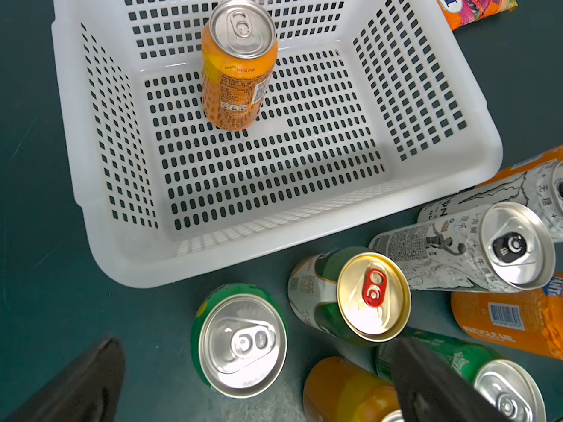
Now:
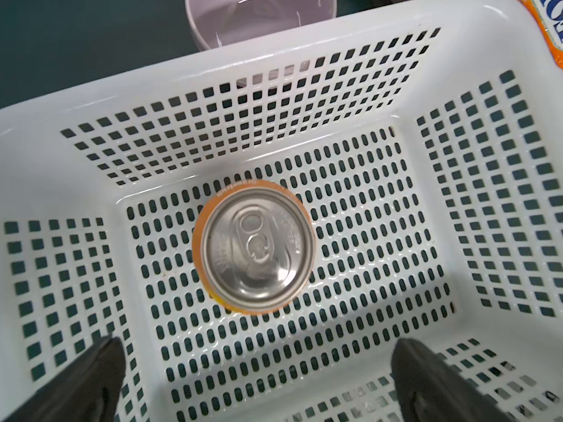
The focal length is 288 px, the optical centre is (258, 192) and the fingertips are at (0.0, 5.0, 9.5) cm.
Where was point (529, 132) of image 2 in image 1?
[414, 24]
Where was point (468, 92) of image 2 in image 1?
[379, 10]
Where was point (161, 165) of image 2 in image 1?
[174, 44]
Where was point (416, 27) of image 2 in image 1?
out of view
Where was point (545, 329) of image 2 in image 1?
[435, 152]
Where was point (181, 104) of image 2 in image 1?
out of view
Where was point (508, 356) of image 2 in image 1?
[417, 177]
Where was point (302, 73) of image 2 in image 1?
out of view
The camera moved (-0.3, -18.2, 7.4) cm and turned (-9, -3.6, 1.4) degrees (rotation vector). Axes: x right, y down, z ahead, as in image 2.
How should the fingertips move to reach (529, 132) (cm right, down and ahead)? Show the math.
Match in image 1: (414, 24)
Lens distortion: small
With the camera's turn undone = (414, 24) rotated by (9, 3.6, -1.4) degrees = (454, -57)
Shift in y = -57 - 132 = -189 px
Pixels from centre = -57 - 192 = -249 px
Depth = (focal length * move down - pixels from centre * move ahead) / shift = (288 * (-18.2) - (-249) * 7.4) / (-189) = (-5241.6 - (-1842.6)) / (-189) = -3399 / (-189) = 18.0 cm
Right of the camera: about 17.0 cm
Down from the camera: about -3.5 cm
Offset = (right, down, depth) - fingertips = (17.0, -3.5, 18.0) - (0.0, 5.0, 9.5) = (17.0, -8.5, 8.5) cm
Would closing now pinch that exact spot? no
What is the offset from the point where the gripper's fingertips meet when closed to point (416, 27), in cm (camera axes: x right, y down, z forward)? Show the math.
Match in image 1: out of view, so can't triangulate
Estimated depth: about 18.0 cm
Right of the camera: about 9.9 cm
Down from the camera: about -9.7 cm
Offset = (right, down, depth) - fingertips = (9.9, -9.7, 18.0) - (0.0, 5.0, 9.5) = (9.9, -14.7, 8.5) cm
Would closing now pinch that exact spot? no
